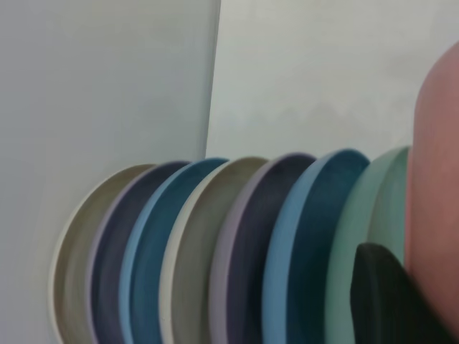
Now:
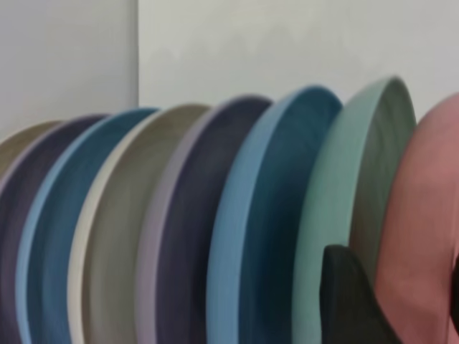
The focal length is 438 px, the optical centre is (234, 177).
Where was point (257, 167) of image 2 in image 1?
[303, 201]
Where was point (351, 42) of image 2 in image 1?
[383, 117]
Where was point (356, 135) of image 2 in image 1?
[375, 183]
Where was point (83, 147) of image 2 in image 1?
[173, 184]
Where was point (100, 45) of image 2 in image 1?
[178, 110]
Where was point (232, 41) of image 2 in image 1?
[284, 111]
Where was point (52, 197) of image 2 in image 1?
[150, 218]
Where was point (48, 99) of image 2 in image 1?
[137, 150]
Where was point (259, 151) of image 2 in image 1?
[305, 191]
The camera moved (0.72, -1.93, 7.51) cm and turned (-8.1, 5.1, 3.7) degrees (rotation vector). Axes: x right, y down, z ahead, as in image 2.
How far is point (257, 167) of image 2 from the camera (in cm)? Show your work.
Match in image 1: (303, 201)
Lens distortion: small
Without the rotation = (303, 201) rotated by (8.1, -5.1, -3.7) degrees = (263, 136)
Disparity in y = 136 − 167 = -31 px
Pixels from centre = 136 − 177 = -41 px
Depth = (focal length × move down − pixels from centre × move ahead) ÷ disparity = (438 × (-1.93) − (-41) × 7.51) ÷ (-31) = (-845.34 − (-307.91)) ÷ (-31) = -537.43 ÷ (-31) = 17.3 cm
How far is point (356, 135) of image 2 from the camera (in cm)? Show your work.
Match in image 1: (375, 183)
Lens distortion: small
Without the rotation = (375, 183) rotated by (8.1, -5.1, -3.7) degrees = (332, 114)
Disparity in x = 332 − 356 = -24 px
Pixels from centre = 332 − 234 = 98 px
Depth = (focal length × move right − pixels from centre × move ahead) ÷ disparity = (438 × 0.72 − 98 × 7.51) ÷ (-24) = (315.36 − 735.98) ÷ (-24) = -420.62 ÷ (-24) = 17.5 cm
